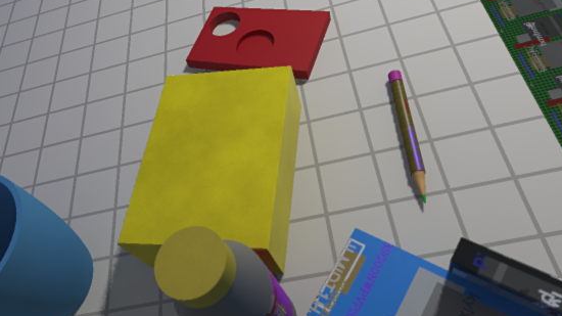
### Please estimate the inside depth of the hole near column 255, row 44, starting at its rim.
5 mm

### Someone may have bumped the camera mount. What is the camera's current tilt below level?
56°

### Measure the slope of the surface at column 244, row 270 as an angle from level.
67°

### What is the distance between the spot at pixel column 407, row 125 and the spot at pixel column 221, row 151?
128 mm

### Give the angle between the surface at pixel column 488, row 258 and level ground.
14°

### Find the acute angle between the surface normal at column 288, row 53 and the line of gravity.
0°

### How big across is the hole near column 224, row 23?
30 mm

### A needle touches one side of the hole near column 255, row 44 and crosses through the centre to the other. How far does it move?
34 mm

